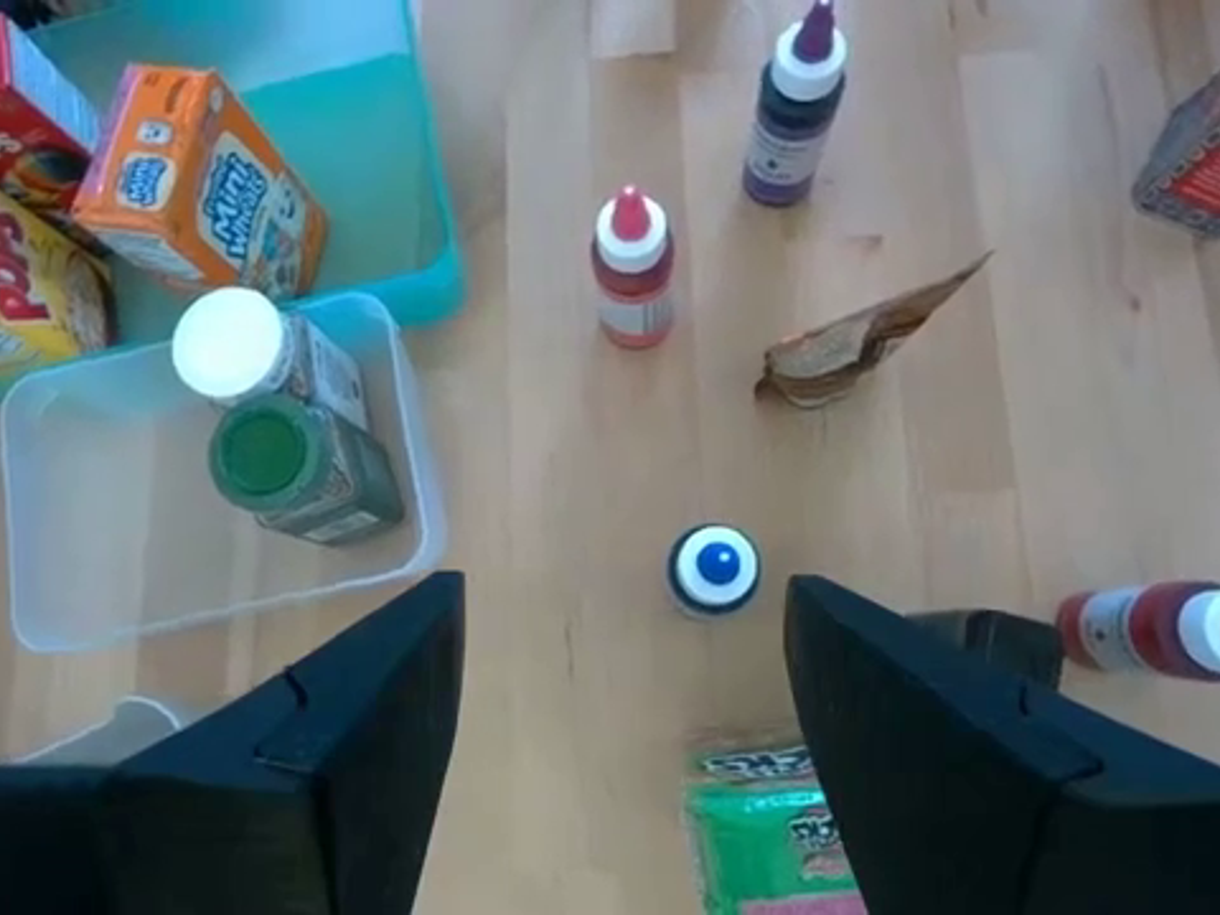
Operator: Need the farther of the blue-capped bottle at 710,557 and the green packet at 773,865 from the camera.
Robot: the blue-capped bottle
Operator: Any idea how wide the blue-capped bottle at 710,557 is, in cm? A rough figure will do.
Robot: 3 cm
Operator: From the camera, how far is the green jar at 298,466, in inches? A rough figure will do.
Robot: 12 in
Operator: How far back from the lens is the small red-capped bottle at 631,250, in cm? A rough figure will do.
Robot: 32 cm
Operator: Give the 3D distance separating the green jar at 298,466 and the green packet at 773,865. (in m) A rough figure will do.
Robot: 0.21 m
